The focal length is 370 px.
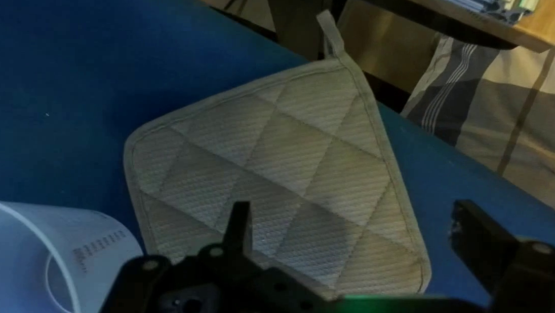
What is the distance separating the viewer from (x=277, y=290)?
89mm

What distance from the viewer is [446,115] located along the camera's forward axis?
2.060ft

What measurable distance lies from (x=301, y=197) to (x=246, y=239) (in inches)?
6.50

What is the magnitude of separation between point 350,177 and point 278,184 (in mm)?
58

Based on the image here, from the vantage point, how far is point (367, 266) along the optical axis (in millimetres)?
292

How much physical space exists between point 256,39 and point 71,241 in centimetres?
20.1

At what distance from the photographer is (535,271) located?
9.5cm

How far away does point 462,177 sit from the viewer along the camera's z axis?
0.969ft

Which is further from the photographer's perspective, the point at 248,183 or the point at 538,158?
the point at 538,158

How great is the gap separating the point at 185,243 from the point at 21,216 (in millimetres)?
130

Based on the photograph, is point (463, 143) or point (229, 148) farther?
point (463, 143)

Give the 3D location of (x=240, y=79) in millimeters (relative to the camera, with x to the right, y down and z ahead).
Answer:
(-31, -63, 309)

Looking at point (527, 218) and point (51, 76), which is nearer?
point (527, 218)

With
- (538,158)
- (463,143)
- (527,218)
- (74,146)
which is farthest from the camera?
(463,143)

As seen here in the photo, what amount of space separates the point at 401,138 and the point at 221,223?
6.37 inches

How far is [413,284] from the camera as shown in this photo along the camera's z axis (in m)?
0.29

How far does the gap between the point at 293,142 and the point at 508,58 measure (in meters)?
0.43

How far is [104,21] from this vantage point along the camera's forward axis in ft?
1.04

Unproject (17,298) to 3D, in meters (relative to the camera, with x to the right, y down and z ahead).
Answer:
(-0.203, 0.111, 0.290)

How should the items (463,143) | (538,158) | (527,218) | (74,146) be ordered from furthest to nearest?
1. (463,143)
2. (538,158)
3. (74,146)
4. (527,218)

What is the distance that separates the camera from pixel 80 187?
1.030 ft

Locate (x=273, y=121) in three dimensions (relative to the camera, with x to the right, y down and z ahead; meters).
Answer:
(-0.003, -0.028, 0.302)

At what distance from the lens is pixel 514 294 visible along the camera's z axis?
0.283 ft
